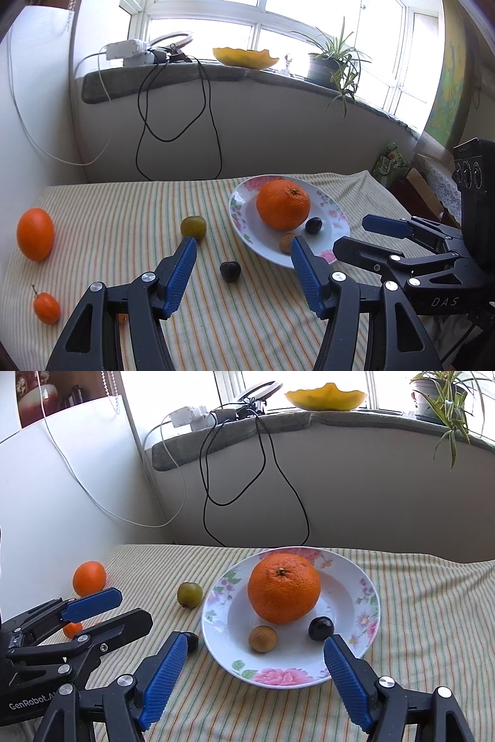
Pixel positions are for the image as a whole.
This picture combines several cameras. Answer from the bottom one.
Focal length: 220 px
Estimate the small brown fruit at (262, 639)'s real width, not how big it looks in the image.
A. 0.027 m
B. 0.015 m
A
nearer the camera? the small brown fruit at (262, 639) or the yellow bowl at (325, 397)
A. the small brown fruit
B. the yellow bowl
A
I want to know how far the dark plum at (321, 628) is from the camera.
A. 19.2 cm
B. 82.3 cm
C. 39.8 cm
A
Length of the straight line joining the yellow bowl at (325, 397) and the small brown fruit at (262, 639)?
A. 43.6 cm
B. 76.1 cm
A
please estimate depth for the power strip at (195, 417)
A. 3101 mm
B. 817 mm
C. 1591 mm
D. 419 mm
D
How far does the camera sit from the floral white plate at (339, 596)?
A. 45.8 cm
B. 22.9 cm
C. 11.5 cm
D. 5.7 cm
B
